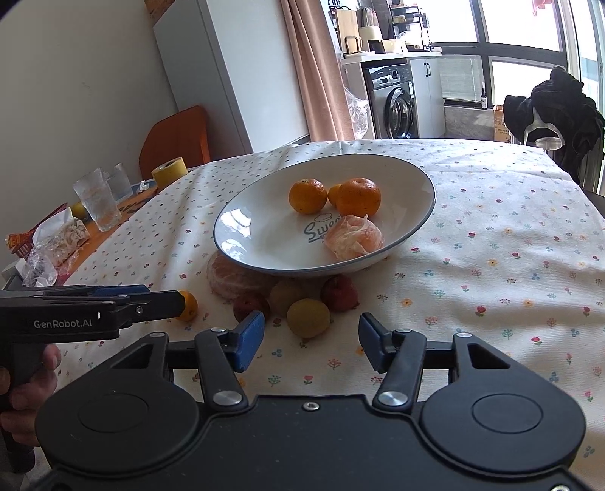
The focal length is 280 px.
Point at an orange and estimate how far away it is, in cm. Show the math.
Position in the image: (307, 196)
Endpoints: (290, 205), (324, 188)
Size in pixels = sqrt((324 - 290)**2 + (205 - 188)**2) = 38 px
True size ~ 4.0 cm
Distance from the camera = focal length * true size / size in pixels = 280 * 4.0 / 38 = 29.5 cm
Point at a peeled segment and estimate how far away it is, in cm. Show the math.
Position in the image: (351, 237)
Endpoints: (335, 255), (372, 222)
Size in pixels = sqrt((372 - 335)**2 + (255 - 222)**2) = 50 px
True size ~ 3.6 cm
Distance from the camera = focal length * true size / size in pixels = 280 * 3.6 / 50 = 20.2 cm
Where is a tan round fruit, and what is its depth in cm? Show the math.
Position in the image: (307, 317)
Endpoints: (299, 300), (317, 335)
Size in pixels = sqrt((317 - 299)**2 + (335 - 300)**2) = 39 px
True size ~ 2.5 cm
Distance from the camera = focal length * true size / size in pixels = 280 * 2.5 / 39 = 17.9 cm
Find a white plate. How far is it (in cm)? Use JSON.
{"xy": [259, 230], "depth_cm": 29.0}
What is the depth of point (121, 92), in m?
0.984
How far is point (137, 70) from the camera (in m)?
0.995
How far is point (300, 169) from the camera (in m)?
0.335
